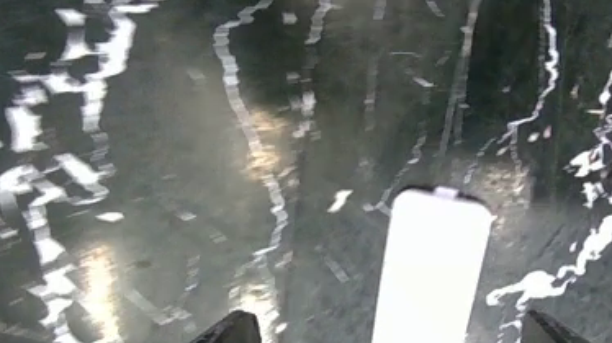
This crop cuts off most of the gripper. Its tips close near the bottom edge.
(1) How far is the white lid laterally from where the fingertips are? Measure in metres.
Solution: right by 0.011
(2) Distance the end effector must still advance to come level with the white lid? Measure in metres. Digits only.
Solution: 0.037
